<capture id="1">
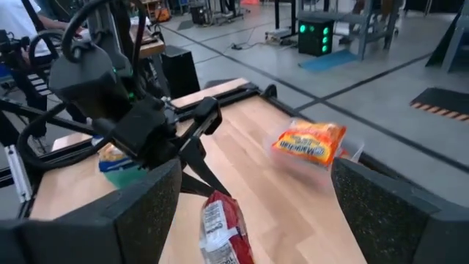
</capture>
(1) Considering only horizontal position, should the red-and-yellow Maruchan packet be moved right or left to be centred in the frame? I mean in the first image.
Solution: left
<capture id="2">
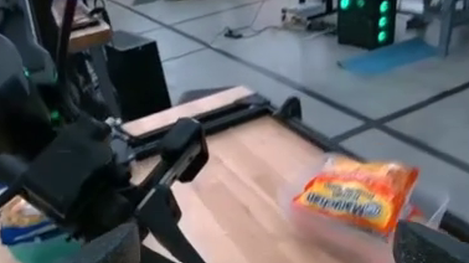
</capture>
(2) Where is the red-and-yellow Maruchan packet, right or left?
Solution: right
